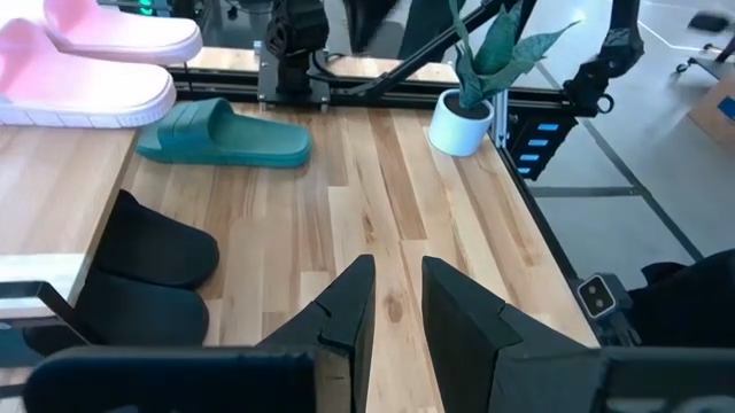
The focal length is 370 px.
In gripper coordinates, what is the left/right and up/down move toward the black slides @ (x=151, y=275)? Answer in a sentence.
In the gripper's frame, pointing the fingers straight at the black slides @ (x=151, y=275) calls for a shift of 24.8 cm left and 14.7 cm down.

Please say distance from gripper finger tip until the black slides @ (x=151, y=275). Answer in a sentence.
The distance from the fingertips to the black slides @ (x=151, y=275) is 38.3 cm.

